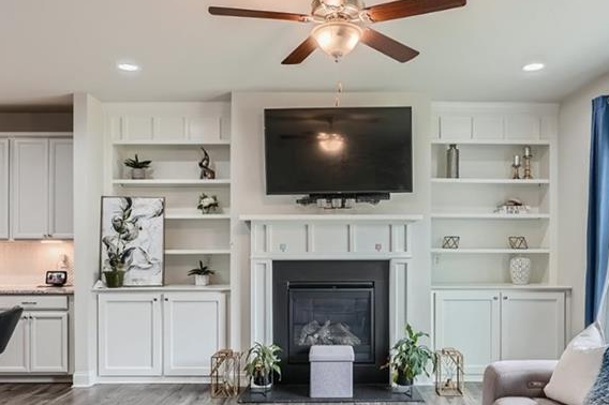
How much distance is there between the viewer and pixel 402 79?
4.10 m

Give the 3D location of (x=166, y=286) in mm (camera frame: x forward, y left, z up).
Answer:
(4541, 1331, -836)

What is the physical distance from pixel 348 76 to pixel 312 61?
45 centimetres

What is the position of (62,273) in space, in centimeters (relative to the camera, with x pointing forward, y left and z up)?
(483, 246, -75)

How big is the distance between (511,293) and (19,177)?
4.91m

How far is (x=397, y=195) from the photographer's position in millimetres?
4438

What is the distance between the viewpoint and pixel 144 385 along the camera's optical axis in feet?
14.0

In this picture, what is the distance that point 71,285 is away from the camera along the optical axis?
4.78m

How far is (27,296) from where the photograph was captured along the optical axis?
14.6ft

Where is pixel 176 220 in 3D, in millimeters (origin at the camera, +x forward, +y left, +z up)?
(4840, 1296, -204)

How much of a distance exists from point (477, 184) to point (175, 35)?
10.3 ft

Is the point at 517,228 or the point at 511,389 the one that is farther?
the point at 517,228

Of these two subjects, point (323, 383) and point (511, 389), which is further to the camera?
point (323, 383)

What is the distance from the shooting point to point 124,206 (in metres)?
4.66

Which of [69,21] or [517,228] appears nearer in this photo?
[69,21]

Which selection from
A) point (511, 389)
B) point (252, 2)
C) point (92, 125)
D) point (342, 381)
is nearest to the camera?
point (511, 389)

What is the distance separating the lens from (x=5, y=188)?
4804 mm

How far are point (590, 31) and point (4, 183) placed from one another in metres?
5.19

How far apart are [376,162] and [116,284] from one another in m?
2.68

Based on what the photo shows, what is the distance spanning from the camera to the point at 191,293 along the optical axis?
14.4ft

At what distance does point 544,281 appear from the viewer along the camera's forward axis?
15.0 ft

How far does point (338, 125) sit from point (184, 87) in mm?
1399

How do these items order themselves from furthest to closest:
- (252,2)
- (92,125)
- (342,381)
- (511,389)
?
(92,125), (342,381), (252,2), (511,389)
